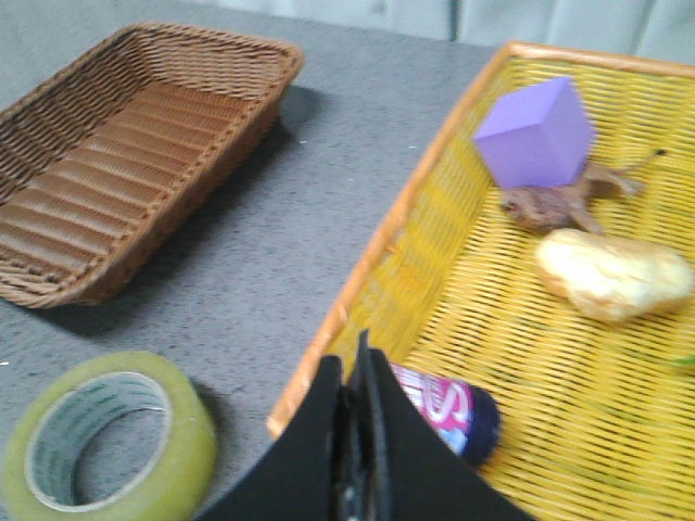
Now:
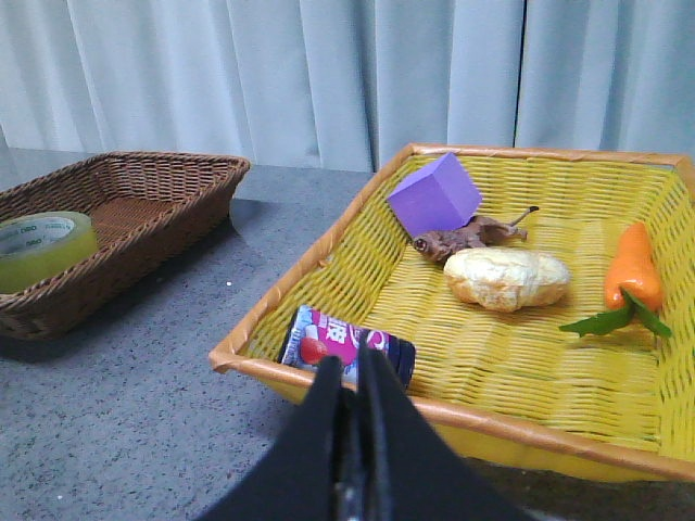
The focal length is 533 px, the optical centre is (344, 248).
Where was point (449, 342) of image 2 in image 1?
[532, 354]
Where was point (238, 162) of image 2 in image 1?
[289, 55]
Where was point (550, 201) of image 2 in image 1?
[680, 133]
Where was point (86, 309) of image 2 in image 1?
[134, 270]
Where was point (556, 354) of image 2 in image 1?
[658, 383]
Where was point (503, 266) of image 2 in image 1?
[614, 279]
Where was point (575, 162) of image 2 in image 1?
out of view
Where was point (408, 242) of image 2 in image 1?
[492, 188]
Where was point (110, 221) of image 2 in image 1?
[147, 123]
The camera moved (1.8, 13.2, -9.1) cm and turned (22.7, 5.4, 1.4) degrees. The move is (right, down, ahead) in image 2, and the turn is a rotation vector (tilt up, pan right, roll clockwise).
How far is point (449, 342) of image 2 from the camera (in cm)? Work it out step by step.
Match in image 1: (532, 354)
Lens distortion: small
With the camera's turn undone = (532, 354) rotated by (-22.7, -5.4, -1.4) degrees = (510, 594)
Disparity in y = 594 − 342 = 252 px
Pixels from centre = 594 − 248 = 346 px
Depth = (focal length × move down − pixels from centre × move ahead) ÷ disparity = (533 × 13.2 − 346 × (-9.1)) ÷ 252 = (7035.6 − (-3148.6)) ÷ 252 = 10184.2 ÷ 252 = 40.4 cm
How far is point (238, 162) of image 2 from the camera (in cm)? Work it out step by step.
Match in image 1: (289, 55)
Lens distortion: small
With the camera's turn undone = (289, 55) rotated by (-22.7, -5.4, -1.4) degrees = (240, 275)
Disparity in y = 275 − 162 = 113 px
Pixels from centre = 275 − 248 = 27 px
Depth = (focal length × move down − pixels from centre × move ahead) ÷ disparity = (533 × 13.2 − 27 × (-9.1)) ÷ 113 = (7035.6 − (-245.7)) ÷ 113 = 7281.3 ÷ 113 = 64.4 cm
